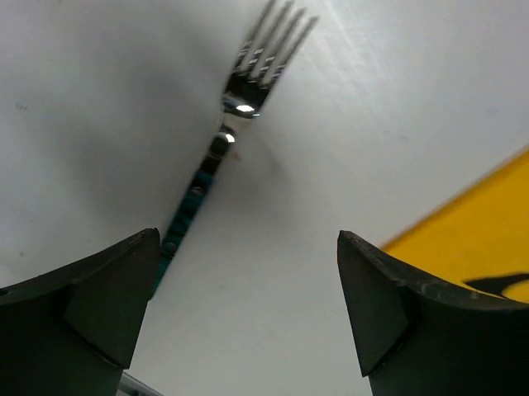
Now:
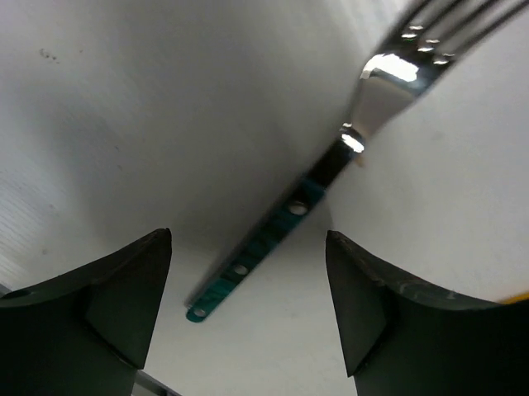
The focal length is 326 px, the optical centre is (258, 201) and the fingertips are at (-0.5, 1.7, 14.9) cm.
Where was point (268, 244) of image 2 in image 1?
[185, 222]
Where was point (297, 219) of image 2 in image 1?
[199, 199]
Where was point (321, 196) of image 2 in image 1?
[211, 181]
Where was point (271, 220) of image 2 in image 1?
[182, 203]
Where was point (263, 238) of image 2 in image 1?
[180, 217]
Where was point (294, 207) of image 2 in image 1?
[195, 191]
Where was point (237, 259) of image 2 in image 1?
[166, 238]
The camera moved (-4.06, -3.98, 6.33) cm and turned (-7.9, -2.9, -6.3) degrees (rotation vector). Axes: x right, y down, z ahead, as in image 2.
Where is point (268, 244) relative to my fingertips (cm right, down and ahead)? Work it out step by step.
Match in image 1: (185, 222)
Lens distortion: small
Without the rotation = (185, 222) rotated by (7.9, 2.9, 6.3) degrees = (203, 170)
Shift in y = 170 - 244 = -74 px
Pixels from centre = 170 - 201 = -31 px
Depth = (focal length * move down - pixels from centre * move ahead) / shift = (326 * (-3.98) - (-31) * 6.33) / (-74) = (-1297.48 - (-196.23)) / (-74) = -1101.25 / (-74) = 14.9 cm
Right of the camera = (x - centre x) * depth / focal length = (268 - 258) * 14.9 / 326 = 0.5 cm
Down from the camera = (y - centre y) * depth / focal length = (244 - 201) * 14.9 / 326 = 2.0 cm
Offset = (right, down, depth) - fingertips = (0.5, 2.0, 14.9) - (-0.5, 1.7, 14.9) = (1.0, 0.3, 0.0) cm
Would the fingertips close on that exact spot? yes
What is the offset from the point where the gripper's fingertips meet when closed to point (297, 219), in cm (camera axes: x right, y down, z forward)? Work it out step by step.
Match in image 1: (199, 199)
Lens distortion: small
Without the rotation = (199, 199) rotated by (7.9, 2.9, 6.3) degrees = (218, 148)
Shift in x = 218 - 297 = -79 px
Pixels from centre = 218 - 258 = -40 px
Depth = (focal length * move right - pixels from centre * move ahead) / shift = (326 * (-4.06) - (-40) * 6.33) / (-79) = (-1323.56 - (-253.2)) / (-79) = -1070.36 / (-79) = 13.5 cm
Right of the camera = (x - centre x) * depth / focal length = (297 - 258) * 13.5 / 326 = 1.6 cm
Down from the camera = (y - centre y) * depth / focal length = (219 - 201) * 13.5 / 326 = 0.7 cm
Offset = (right, down, depth) - fingertips = (1.6, 0.7, 13.5) - (-0.5, 1.7, 14.9) = (2.1, -1.0, -1.4) cm
Would the fingertips close on that exact spot? maybe
